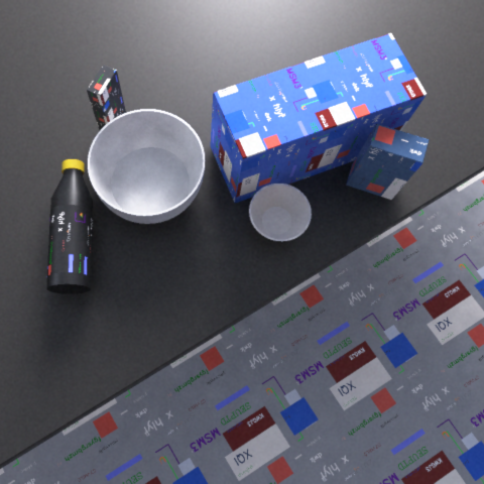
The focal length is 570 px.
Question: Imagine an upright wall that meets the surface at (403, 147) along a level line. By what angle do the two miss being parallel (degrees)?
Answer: 90

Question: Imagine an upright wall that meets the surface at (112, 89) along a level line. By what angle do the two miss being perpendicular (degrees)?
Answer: 90

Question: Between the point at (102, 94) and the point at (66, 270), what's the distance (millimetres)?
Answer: 229

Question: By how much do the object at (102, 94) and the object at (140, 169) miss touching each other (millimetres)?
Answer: 19

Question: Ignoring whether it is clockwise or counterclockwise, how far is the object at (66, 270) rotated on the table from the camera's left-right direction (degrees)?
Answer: 87

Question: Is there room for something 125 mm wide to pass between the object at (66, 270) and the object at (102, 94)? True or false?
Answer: False.

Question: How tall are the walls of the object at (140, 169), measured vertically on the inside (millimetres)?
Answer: 68

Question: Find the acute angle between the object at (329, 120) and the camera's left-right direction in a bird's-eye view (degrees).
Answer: 22

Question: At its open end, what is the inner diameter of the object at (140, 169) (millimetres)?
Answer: 146

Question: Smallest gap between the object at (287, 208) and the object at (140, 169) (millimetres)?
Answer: 70

